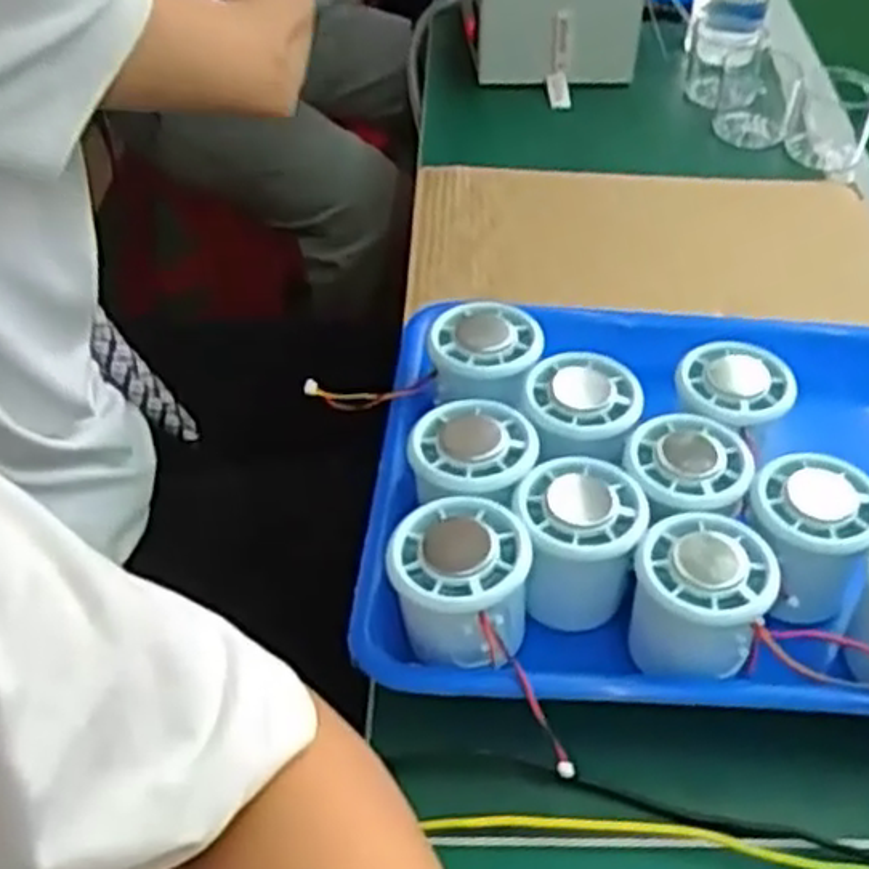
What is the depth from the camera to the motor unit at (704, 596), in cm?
43.9
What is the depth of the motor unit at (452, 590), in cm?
43.4
